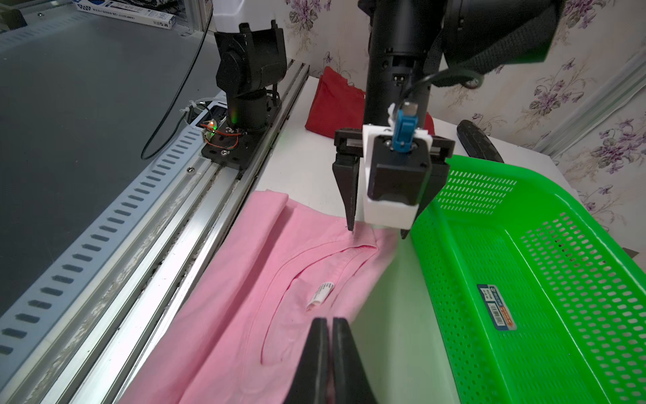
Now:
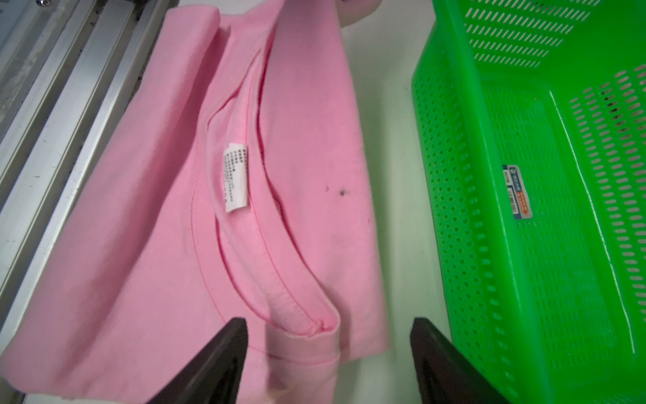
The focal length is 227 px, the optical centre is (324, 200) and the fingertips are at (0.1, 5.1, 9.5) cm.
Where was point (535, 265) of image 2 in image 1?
[531, 374]
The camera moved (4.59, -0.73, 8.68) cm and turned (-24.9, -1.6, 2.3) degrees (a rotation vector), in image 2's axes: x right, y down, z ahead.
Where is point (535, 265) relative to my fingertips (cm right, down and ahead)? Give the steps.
Match in image 1: (531, 374)
Lens distortion: small, but non-square pixels can throw off triangulation
Depth: about 22.2 cm
Right of the camera: about 20.8 cm
Down from the camera: about 5.9 cm
Offset = (right, down, depth) - fingertips = (20.8, 5.9, 22.2) - (0.1, 5.1, 9.5) = (20.7, 0.8, 12.7) cm
Would the fingertips close on that exact spot? no
